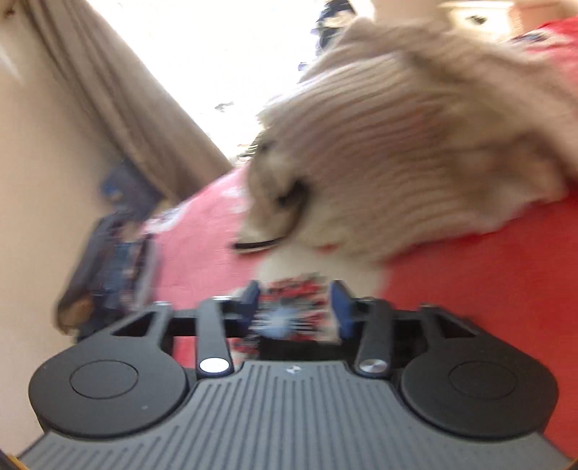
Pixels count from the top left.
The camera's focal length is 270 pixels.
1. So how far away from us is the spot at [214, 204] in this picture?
Roughly 23.2 in from the viewpoint.
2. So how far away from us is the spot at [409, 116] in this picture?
Roughly 8.2 in from the viewpoint.
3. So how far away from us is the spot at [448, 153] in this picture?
Roughly 8.3 in from the viewpoint.
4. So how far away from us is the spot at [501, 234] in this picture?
Roughly 7.8 in from the viewpoint.
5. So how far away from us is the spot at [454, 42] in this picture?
Roughly 6.9 in from the viewpoint.
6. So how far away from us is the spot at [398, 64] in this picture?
Roughly 8.1 in from the viewpoint.
